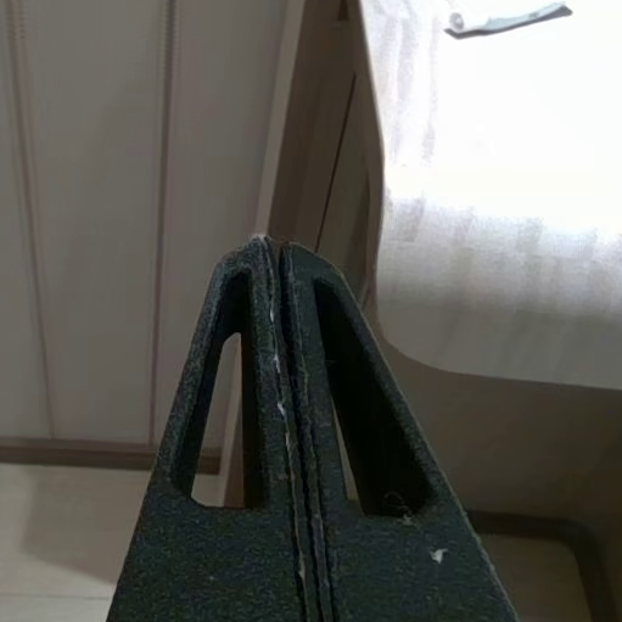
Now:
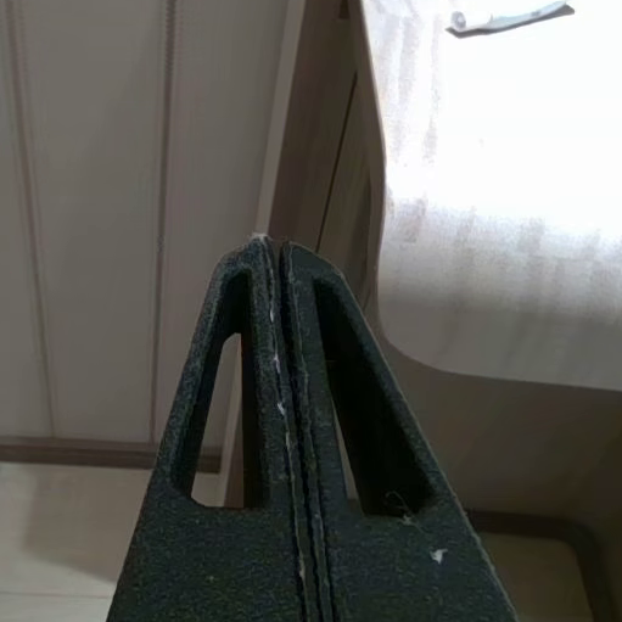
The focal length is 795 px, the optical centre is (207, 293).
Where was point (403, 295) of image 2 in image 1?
[402, 294]
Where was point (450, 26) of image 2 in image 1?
[449, 27]
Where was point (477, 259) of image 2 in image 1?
[475, 259]
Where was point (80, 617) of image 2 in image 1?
[80, 618]
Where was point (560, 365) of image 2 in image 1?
[558, 365]
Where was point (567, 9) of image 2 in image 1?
[565, 10]
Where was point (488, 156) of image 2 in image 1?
[486, 156]
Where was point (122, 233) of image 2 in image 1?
[121, 234]
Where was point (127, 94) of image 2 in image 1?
[126, 95]
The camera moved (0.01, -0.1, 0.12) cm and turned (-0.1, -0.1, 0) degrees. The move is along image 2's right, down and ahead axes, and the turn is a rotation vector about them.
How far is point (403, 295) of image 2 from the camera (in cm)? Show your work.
Same point in image 1: (402, 294)
Lens distortion: small
Without the rotation = (402, 294) rotated by (0.1, 0.1, 0) degrees = (403, 293)
Disparity in y = 293 - 295 = -2 px, too small to triangulate
Depth ≈ 30.9 cm
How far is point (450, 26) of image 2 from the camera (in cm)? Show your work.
Same point in image 1: (449, 27)
Lens distortion: small
Without the rotation = (449, 27) rotated by (0.1, 0.1, 0) degrees = (451, 25)
Disparity in x = 451 - 450 = 1 px, too small to triangulate
Depth ≈ 35.2 cm
